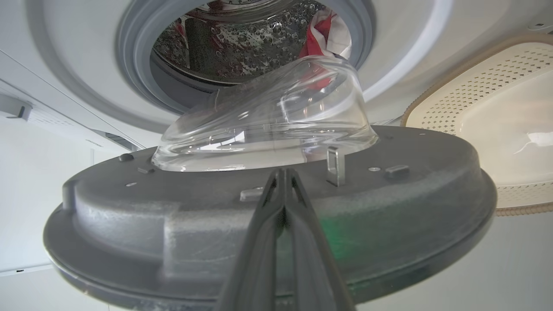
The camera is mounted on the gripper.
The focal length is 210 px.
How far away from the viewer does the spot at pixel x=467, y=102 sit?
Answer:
Its depth is about 0.317 m.
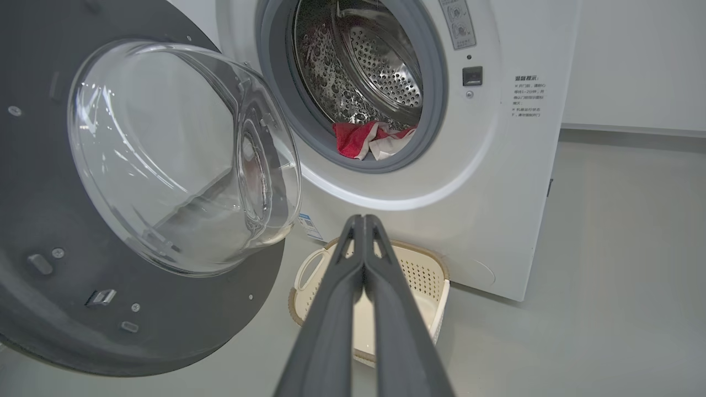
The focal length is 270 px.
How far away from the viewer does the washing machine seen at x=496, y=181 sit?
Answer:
Its depth is about 0.348 m.
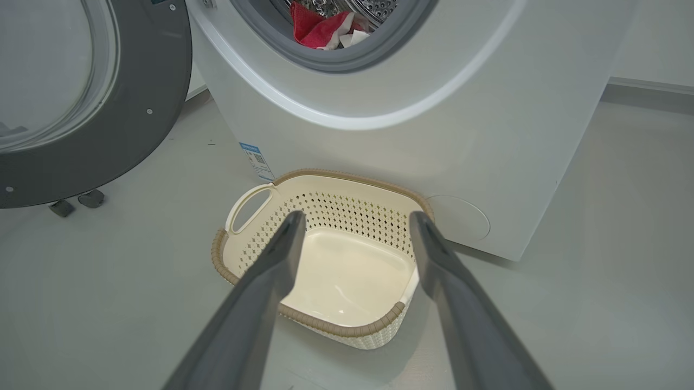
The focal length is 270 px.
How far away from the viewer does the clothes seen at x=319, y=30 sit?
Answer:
Its depth is about 0.364 m.
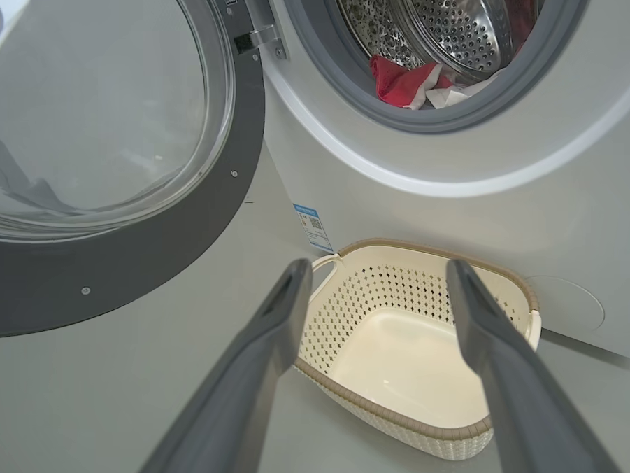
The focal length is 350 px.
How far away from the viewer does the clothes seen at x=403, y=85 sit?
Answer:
Its depth is about 0.431 m.
